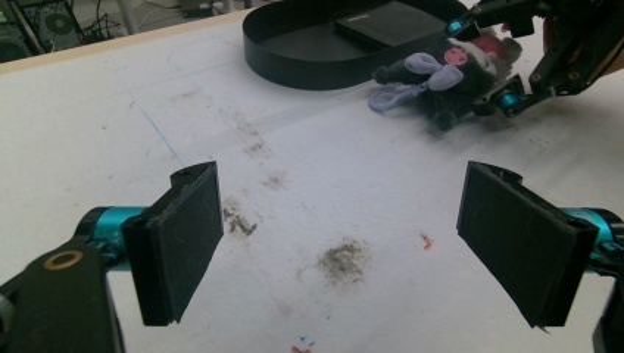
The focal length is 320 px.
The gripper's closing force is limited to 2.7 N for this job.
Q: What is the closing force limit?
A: The closing force limit is 2.7 N.
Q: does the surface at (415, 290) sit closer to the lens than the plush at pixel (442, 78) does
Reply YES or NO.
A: YES
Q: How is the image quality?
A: Slightly soft and grainy
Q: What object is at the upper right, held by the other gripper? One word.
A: Plush
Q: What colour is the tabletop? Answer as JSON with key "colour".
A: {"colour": "white"}
